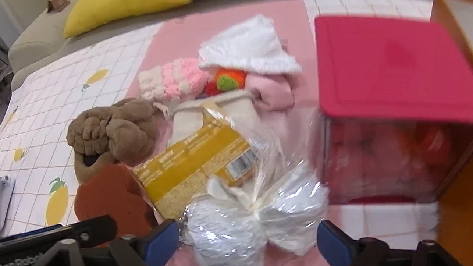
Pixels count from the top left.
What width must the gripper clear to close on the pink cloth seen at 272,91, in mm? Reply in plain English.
Something like 48 millimetres.

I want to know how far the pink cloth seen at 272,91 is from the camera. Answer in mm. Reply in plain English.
It's roughly 286 millimetres from the lens.

